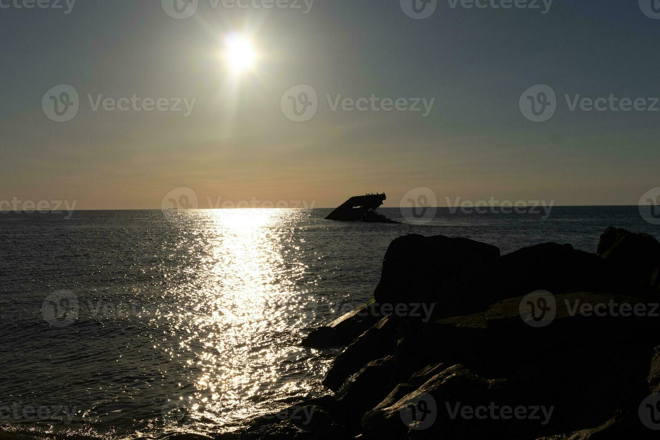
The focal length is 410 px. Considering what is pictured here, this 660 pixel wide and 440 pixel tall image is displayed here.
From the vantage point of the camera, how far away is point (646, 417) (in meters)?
5.98

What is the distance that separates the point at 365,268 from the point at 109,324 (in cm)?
2182

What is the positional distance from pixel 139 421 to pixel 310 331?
8.79m

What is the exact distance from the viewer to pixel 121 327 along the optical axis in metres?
20.1

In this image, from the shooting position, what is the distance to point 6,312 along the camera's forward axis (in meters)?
22.6

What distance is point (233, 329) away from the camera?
19797 mm

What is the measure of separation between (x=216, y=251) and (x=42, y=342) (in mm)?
43005

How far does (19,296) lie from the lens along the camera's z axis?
27.0 metres

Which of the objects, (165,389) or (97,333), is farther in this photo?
(97,333)

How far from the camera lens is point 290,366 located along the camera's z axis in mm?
15102

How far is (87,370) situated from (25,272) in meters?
28.9

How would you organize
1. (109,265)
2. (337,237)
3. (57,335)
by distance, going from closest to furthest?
1. (57,335)
2. (109,265)
3. (337,237)

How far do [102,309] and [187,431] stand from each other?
53.0 ft

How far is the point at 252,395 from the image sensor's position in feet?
41.9

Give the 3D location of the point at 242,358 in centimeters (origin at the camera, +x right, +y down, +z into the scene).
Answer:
(-341, 541, 1594)

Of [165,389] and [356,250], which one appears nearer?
[165,389]

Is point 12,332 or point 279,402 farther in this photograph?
point 12,332

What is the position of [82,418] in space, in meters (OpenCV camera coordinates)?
(-6.87, 5.52, 11.32)

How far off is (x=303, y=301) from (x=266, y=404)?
13.5 metres

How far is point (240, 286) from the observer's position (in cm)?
3152

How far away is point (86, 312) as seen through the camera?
75.2 feet

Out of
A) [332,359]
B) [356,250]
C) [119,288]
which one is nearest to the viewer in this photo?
[332,359]

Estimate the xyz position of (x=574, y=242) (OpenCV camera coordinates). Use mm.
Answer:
(35773, 3246, 59562)
